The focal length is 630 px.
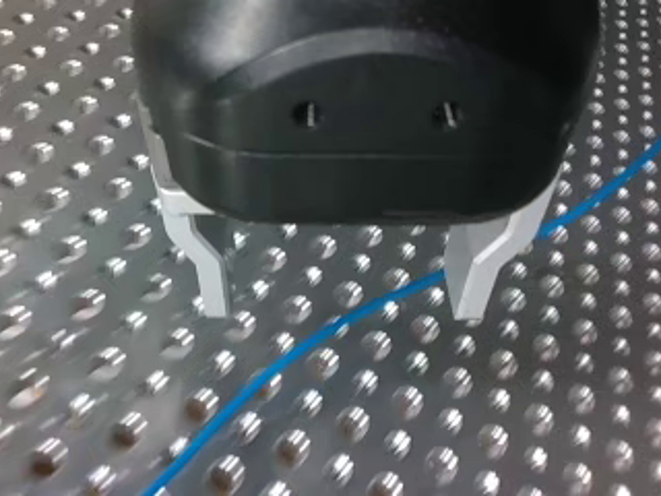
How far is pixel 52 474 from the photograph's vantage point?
0.149 m

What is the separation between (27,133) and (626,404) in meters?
0.222

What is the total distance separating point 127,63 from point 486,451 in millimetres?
189

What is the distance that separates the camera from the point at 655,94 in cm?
35.1

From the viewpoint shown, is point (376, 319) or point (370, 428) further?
point (376, 319)

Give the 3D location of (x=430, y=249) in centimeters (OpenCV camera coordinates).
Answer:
(3.7, 0.0, 23.2)

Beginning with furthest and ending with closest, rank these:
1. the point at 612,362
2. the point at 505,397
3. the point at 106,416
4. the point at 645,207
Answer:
the point at 645,207, the point at 612,362, the point at 505,397, the point at 106,416

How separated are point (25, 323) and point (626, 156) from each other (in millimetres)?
271

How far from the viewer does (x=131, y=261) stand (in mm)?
191

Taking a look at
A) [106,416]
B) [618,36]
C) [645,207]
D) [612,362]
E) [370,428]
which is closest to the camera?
[106,416]

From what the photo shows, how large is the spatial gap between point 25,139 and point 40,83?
28 mm

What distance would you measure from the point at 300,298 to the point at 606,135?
0.193 metres

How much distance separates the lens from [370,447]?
17.9 cm

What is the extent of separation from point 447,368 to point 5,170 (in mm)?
155

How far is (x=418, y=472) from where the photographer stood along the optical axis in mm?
179

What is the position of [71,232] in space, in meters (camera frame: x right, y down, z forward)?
(-0.080, -0.005, 0.191)

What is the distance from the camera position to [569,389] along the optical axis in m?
0.213

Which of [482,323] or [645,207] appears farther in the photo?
[645,207]

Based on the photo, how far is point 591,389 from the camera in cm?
21.6

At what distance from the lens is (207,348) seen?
182mm

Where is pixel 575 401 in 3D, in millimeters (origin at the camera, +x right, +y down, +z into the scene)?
(80, 51, 210)

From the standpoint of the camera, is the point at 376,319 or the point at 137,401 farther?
the point at 376,319

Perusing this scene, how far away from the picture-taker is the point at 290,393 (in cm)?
18.1
